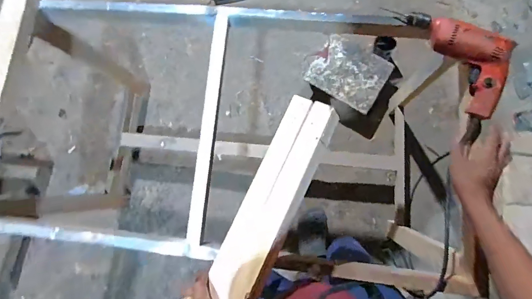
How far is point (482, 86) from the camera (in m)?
0.648
